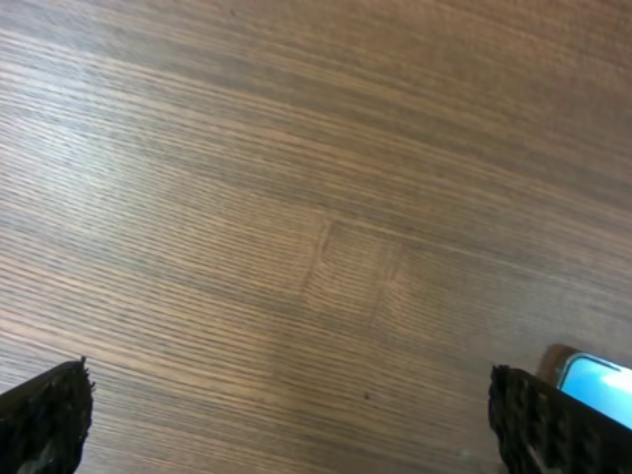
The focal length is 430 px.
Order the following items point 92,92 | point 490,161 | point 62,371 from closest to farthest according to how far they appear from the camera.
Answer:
point 62,371
point 92,92
point 490,161

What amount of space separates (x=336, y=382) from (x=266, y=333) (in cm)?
4.2

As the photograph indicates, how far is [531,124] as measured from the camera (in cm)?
21.5

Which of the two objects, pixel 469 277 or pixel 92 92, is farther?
pixel 469 277

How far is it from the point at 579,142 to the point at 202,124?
7.37 inches

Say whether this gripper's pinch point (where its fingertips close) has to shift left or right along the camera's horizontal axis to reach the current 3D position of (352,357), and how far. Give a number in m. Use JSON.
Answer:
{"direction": "right", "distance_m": 0.023}

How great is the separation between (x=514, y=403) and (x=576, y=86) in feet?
0.623

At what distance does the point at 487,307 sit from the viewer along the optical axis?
21.7cm

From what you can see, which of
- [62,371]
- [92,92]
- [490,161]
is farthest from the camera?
[490,161]

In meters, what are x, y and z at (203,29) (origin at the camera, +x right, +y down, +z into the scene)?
(-0.052, -0.096, 0.195)

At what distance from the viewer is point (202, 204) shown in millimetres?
198

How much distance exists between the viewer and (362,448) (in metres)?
0.212

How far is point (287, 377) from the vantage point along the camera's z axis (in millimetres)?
206

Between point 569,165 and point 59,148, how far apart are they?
246 mm

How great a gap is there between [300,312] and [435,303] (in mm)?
67

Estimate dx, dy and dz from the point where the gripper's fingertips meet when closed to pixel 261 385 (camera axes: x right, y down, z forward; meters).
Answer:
(-0.022, 0.038, 0.110)

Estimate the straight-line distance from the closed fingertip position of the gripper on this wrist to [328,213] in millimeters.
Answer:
120

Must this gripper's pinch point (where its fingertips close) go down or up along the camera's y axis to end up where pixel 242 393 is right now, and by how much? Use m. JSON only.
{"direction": "down", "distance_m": 0.041}

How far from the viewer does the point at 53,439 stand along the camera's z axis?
8.0 cm

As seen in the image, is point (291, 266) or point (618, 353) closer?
point (291, 266)

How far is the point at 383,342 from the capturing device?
0.211 m

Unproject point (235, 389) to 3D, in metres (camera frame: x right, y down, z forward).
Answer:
(-0.039, 0.073, 0.204)

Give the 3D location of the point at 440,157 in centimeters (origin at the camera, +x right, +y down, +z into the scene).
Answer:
(6.0, -3.9, 21.1)

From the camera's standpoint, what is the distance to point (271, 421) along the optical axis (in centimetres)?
20.6

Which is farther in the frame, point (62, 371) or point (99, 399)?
point (99, 399)

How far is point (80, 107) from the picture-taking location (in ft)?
0.623

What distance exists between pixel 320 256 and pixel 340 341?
0.043m
